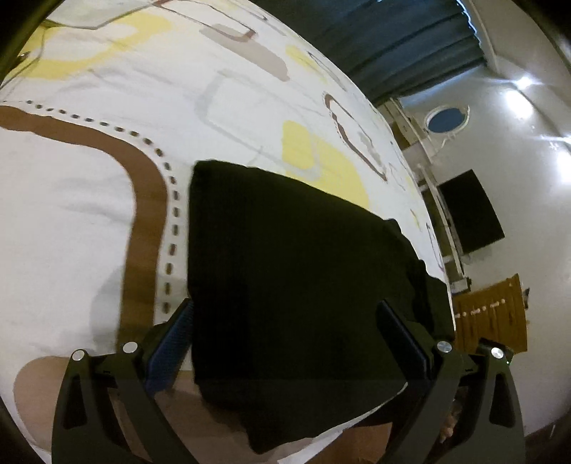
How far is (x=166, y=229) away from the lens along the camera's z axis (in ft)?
0.348

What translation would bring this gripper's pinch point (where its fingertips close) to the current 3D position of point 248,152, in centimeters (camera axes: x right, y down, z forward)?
(-3.4, -10.9, 4.9)

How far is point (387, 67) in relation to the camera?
7.068 feet

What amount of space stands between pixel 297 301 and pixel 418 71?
3.714 meters

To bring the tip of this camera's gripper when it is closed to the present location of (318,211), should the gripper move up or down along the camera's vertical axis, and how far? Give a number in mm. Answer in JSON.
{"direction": "up", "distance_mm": 56}

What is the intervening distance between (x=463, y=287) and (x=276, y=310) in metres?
2.197

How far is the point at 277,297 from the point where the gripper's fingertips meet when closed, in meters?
0.007

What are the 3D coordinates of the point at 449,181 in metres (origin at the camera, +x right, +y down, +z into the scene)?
(1.807, -0.629, 1.890)

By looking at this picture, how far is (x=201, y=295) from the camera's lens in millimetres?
104

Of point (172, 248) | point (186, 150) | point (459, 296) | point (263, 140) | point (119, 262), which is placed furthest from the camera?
point (459, 296)

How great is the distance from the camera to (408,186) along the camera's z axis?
2.707 feet

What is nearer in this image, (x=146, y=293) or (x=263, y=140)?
(x=146, y=293)

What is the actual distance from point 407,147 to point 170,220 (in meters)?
2.764

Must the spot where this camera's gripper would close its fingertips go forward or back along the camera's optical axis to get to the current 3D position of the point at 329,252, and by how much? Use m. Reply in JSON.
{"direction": "forward", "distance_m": 0.040}

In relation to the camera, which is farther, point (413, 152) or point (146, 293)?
point (413, 152)

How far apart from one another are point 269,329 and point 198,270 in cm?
5.0

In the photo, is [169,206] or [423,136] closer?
[169,206]

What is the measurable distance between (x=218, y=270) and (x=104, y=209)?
0.071 meters

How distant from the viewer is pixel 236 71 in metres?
0.224

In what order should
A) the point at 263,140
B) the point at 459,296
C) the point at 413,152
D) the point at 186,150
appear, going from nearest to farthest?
the point at 186,150 → the point at 263,140 → the point at 459,296 → the point at 413,152

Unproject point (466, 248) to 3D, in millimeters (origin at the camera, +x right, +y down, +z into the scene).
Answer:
(1727, 104, 1573)

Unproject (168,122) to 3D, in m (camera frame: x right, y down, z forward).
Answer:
(-0.088, -0.085, 0.128)

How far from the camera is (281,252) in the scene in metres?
0.142

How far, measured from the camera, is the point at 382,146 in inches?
29.08

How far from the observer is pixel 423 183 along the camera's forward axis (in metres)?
2.085

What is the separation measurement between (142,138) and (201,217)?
0.233 feet

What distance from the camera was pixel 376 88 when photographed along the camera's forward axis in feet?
8.226
